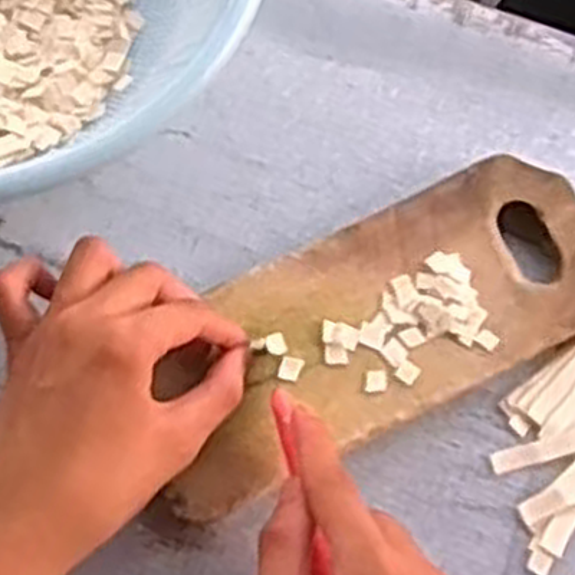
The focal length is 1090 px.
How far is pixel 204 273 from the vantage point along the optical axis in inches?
20.41

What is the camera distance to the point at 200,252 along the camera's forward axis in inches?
20.60

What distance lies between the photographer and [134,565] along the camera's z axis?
0.48 m

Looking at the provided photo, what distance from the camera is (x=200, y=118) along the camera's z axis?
54.4 cm

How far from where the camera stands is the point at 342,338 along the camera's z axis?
1.656ft

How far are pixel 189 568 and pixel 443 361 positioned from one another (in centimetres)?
14.6

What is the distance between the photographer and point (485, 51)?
1.857ft

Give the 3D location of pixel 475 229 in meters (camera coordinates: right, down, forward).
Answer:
(0.088, -0.028, 0.525)

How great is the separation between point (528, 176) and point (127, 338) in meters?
0.22

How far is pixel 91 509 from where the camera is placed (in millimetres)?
417

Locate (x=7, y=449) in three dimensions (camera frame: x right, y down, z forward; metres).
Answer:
(-0.109, 0.063, 0.424)

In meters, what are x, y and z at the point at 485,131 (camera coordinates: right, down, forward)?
(0.099, -0.079, 0.556)

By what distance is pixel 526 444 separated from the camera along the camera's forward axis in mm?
511

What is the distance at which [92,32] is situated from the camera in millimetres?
535

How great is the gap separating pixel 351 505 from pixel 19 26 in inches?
11.35

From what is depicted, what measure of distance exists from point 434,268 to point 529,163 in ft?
0.25

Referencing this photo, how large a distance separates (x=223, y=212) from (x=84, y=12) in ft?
0.41
